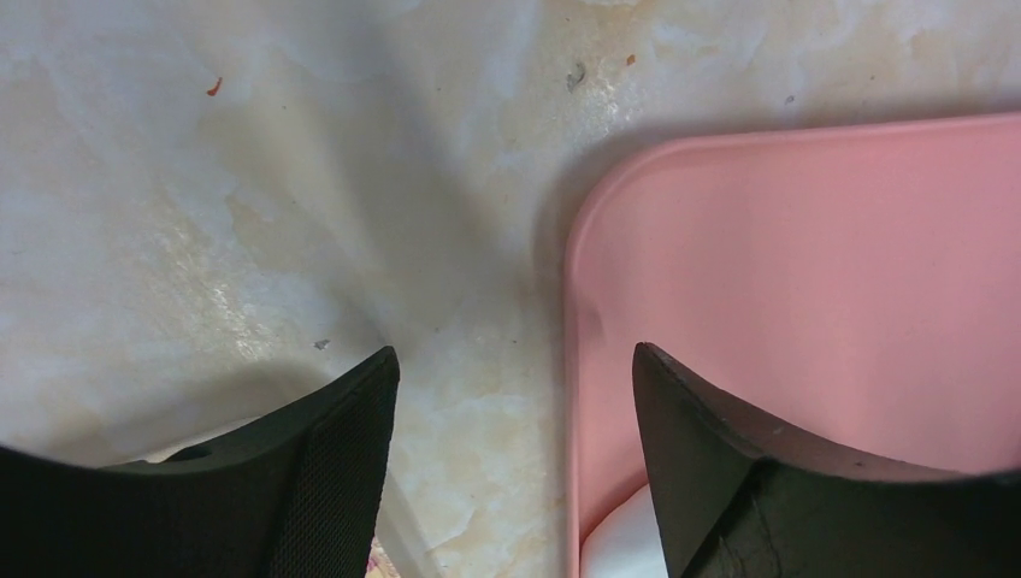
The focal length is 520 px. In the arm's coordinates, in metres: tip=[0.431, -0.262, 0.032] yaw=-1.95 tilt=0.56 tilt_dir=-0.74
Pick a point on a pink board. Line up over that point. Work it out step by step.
Pink board: at (802, 255)
Going straight down, the gripper lands at: (510, 337)
Offset right in the image ≈ 0.098 m
Offset up in the image ≈ 0.022 m
Image right, in the arm's axes = (cos(yaw), sin(yaw)) = (cos(-1.95), sin(-1.95)) = (-0.370, -0.929)
Image up, in the arm's axes = (-sin(yaw), cos(yaw)) = (0.929, -0.370)
Move = offset right × image right + offset up × image up = 0.098 × (-0.370, -0.929) + 0.022 × (0.929, -0.370) = (-0.016, -0.099) m
New position = tip + move = (0.431, -0.262) + (-0.016, -0.099) = (0.415, -0.361) m
Distance to move = √((-0.016)² + (-0.099)²) = 0.100 m
Lined up already (within 0.02 m)? 0.100 ≥ 0.02, so no
